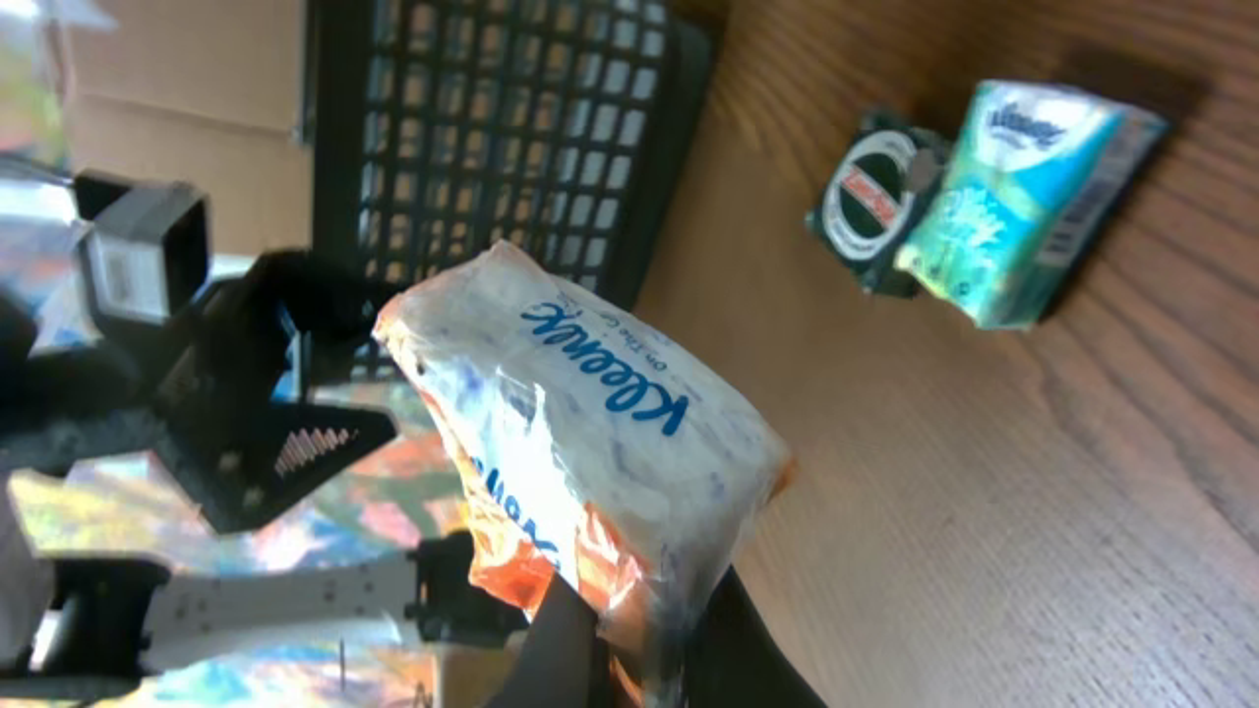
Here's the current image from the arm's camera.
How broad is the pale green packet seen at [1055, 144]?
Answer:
approx. 5.2 cm
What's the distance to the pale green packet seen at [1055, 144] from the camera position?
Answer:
approx. 19.3 cm
